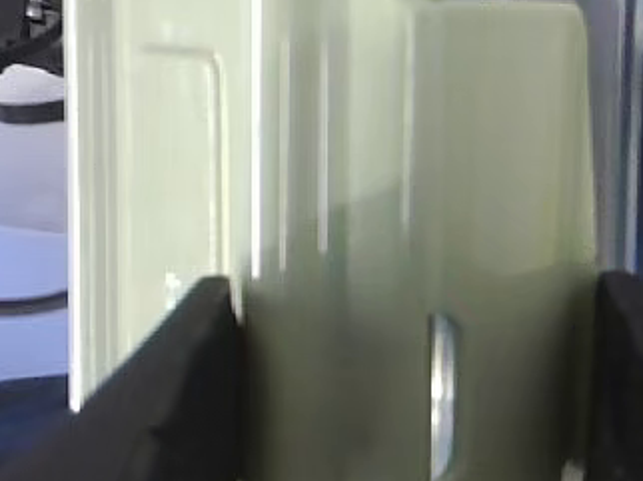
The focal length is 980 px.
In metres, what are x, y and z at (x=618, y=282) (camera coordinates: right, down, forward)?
(0.033, 0.005, 0.109)

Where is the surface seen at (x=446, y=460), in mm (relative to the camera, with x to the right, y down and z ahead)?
(13, 22, 102)

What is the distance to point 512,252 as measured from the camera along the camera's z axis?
0.10m

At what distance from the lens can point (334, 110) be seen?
100 millimetres

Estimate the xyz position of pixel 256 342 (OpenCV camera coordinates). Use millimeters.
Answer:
(-7, 11, 110)

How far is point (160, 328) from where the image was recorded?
0.341 feet

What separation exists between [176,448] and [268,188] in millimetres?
31

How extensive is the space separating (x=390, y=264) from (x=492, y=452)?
2.2 cm

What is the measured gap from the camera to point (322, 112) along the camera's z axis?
0.10m

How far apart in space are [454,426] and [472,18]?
0.04 meters

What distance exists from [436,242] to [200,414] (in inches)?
1.08

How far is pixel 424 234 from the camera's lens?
0.319 ft

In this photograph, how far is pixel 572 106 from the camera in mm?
100

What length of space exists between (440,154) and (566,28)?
2.0 cm

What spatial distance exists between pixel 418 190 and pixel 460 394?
0.02 m

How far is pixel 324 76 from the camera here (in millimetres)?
100

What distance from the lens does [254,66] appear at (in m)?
0.11

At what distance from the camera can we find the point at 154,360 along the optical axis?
97 millimetres
